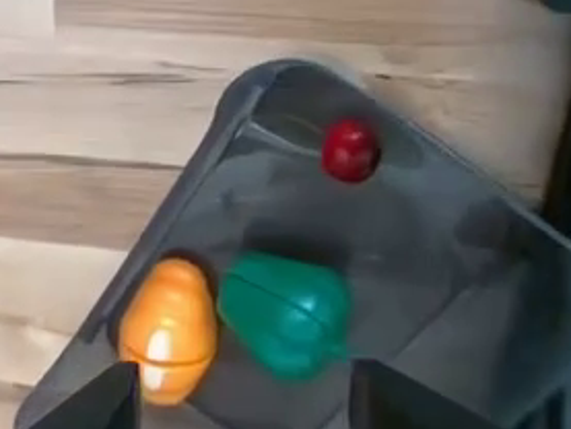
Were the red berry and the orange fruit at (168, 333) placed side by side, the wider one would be the orange fruit.
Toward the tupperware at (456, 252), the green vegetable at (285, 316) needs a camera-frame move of 3.0 inches right, 1.0 inches up and 0.7 inches forward.
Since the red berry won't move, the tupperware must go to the left in the image to meet it.
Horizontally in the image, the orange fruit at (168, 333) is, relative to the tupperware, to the left.
